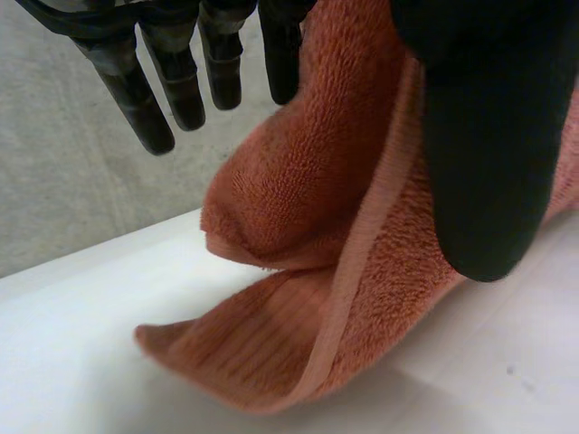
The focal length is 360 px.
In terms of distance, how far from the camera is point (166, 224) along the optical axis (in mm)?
565

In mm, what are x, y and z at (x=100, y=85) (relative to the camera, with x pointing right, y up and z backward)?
(-289, 206, -538)

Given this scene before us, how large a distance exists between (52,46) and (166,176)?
0.24 meters

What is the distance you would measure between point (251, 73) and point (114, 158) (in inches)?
12.02

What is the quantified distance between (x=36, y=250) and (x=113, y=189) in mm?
136

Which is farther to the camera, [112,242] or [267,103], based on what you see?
[267,103]

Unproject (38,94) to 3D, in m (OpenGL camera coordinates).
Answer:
(-0.353, 0.176, -0.492)

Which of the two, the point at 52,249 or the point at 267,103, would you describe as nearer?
the point at 52,249

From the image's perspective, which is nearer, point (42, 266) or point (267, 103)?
point (42, 266)

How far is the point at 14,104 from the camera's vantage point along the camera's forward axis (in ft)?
1.57

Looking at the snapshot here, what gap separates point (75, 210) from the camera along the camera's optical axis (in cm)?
52.9

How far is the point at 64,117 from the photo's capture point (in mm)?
513

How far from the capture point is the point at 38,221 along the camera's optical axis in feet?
1.65

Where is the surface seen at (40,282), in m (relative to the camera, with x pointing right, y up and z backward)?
(-0.296, -0.074, -0.417)

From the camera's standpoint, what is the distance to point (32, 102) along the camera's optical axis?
0.49m

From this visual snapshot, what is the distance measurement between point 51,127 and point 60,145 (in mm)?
26

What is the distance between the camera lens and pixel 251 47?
2.245ft

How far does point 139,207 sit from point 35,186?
144 mm

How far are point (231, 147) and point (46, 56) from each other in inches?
12.12

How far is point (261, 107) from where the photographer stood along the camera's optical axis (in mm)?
709

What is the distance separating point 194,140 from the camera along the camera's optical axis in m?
0.63
